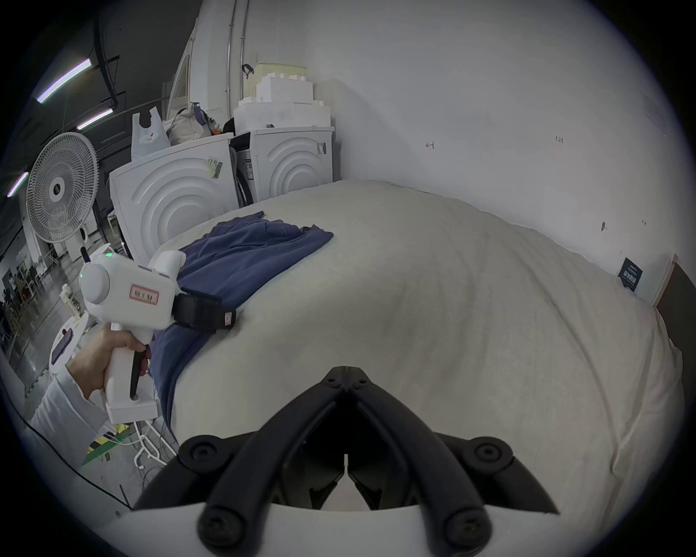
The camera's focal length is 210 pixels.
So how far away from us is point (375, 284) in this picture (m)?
0.35
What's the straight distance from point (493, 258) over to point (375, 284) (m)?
0.33
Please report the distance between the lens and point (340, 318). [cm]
29
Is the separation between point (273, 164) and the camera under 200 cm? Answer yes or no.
yes
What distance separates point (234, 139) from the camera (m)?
0.79
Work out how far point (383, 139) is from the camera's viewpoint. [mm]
1029
